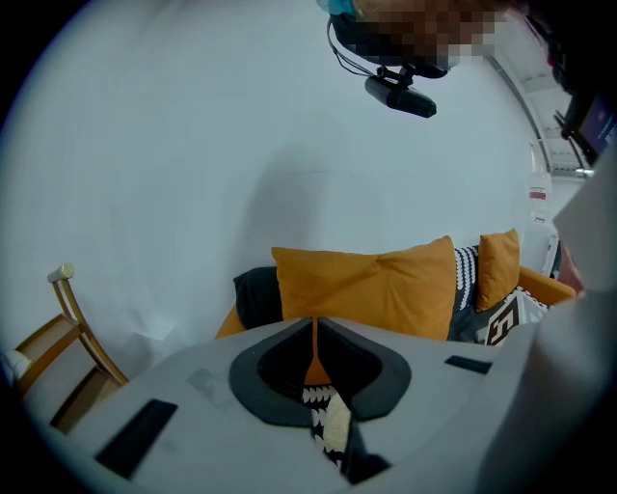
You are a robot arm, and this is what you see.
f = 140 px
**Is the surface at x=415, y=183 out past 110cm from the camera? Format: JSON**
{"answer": false}

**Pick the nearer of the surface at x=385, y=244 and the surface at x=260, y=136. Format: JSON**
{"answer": "surface at x=260, y=136"}

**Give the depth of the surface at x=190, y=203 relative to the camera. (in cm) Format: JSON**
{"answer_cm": 37.9}

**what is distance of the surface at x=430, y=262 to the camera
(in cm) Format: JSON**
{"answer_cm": 32.1}

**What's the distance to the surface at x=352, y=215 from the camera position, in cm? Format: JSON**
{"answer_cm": 45.4}

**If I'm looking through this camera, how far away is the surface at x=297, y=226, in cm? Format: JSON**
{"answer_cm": 44.4}

